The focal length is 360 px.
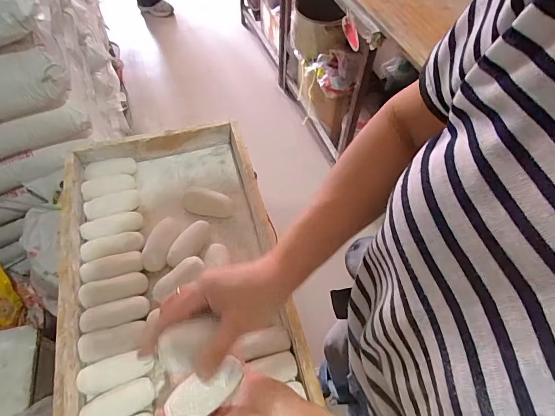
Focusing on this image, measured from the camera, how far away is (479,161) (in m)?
0.217

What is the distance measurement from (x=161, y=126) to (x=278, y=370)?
1.646 m

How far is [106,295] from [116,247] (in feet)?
0.246

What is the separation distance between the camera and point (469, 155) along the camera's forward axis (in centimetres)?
22.5

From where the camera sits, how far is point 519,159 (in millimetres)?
199

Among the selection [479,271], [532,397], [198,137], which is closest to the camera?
[532,397]

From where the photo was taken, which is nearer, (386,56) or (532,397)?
(532,397)

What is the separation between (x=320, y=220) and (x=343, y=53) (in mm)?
1256

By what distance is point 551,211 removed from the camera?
0.601 ft

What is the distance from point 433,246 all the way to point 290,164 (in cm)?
181.2

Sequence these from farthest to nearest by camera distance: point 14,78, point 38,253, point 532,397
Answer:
point 38,253, point 14,78, point 532,397

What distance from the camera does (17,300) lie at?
93.8 cm

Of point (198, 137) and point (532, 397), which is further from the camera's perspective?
point (198, 137)

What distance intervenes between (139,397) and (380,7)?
113.6 centimetres

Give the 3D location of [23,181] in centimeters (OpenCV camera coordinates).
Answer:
(-62.9, -6.5, 89.6)

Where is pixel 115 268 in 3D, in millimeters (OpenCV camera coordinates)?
(-236, 88, 529)

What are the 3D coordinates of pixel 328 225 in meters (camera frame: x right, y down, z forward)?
(0.051, 0.018, 0.362)

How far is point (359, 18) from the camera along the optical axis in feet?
3.439

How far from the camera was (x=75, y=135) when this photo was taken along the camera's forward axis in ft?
3.035

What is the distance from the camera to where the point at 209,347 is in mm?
309

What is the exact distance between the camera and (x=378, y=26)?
39.53 inches

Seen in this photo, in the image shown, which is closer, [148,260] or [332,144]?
[148,260]

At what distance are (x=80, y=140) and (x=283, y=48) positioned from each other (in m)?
1.174
